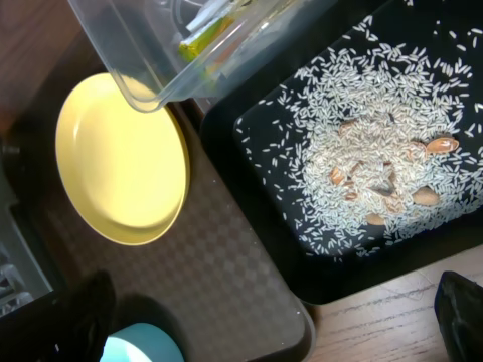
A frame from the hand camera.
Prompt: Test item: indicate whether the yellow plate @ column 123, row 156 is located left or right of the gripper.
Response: left

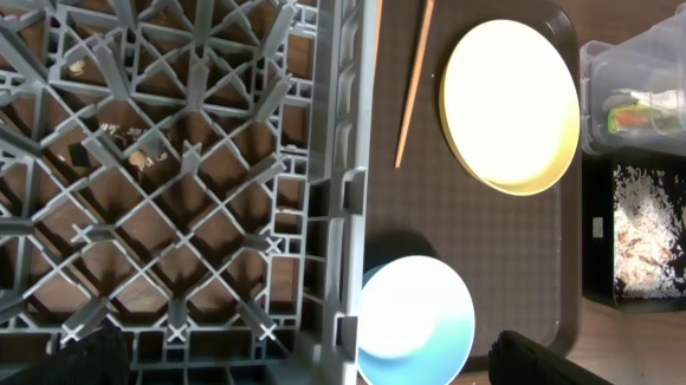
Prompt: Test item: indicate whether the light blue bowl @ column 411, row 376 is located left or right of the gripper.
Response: right

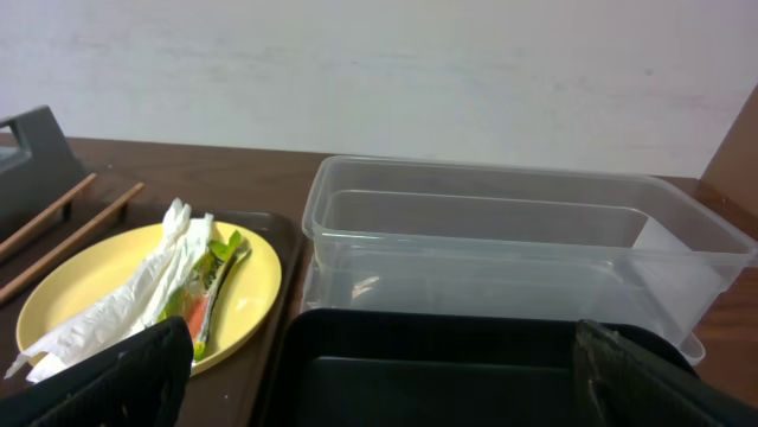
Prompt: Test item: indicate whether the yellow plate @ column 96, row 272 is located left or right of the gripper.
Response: left

